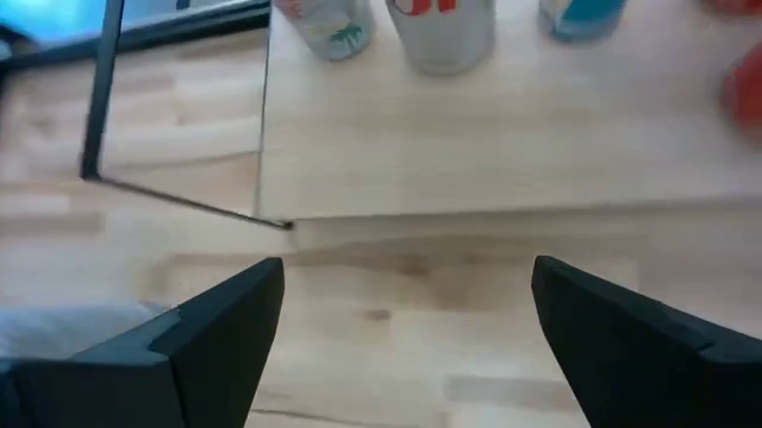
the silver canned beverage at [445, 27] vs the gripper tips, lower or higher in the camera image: higher
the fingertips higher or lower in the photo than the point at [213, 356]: higher
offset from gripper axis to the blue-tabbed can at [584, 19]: right by 11 cm and up by 8 cm
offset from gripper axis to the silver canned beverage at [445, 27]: right by 3 cm and up by 8 cm
